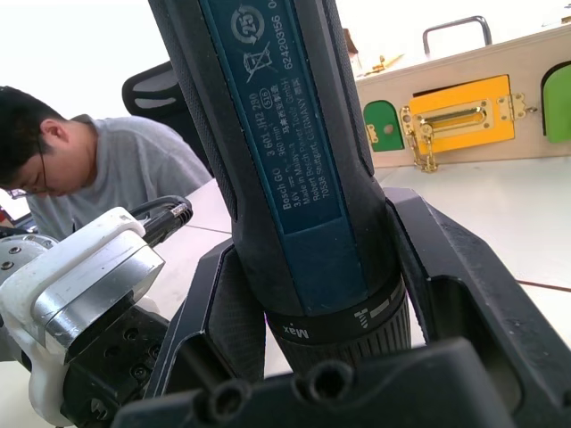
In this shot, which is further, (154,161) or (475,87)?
(154,161)

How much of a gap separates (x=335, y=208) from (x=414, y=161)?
1.398 feet

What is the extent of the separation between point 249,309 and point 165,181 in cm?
81.1

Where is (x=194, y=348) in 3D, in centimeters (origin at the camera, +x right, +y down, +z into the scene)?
(-1.6, 2.4, 6.1)

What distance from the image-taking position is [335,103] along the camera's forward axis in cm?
6.2

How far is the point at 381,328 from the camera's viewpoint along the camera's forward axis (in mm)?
79

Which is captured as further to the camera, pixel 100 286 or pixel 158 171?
pixel 158 171

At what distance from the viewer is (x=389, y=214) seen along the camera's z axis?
0.240 feet

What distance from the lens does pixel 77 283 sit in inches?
4.31

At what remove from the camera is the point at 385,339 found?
8.0 centimetres

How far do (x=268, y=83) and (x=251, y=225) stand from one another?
2.7 centimetres

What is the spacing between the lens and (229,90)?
0.199ft

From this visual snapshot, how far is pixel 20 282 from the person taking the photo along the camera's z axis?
105 mm

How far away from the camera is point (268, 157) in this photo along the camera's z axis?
6.4cm

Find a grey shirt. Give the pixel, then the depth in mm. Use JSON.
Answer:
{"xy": [116, 184], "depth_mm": 833}

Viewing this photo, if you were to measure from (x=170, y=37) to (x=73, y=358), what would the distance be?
0.402 feet

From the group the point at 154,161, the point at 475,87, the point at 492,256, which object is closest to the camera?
the point at 492,256

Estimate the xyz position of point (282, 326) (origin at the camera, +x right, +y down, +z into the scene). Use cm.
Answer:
(-0.1, 2.6, 8.0)
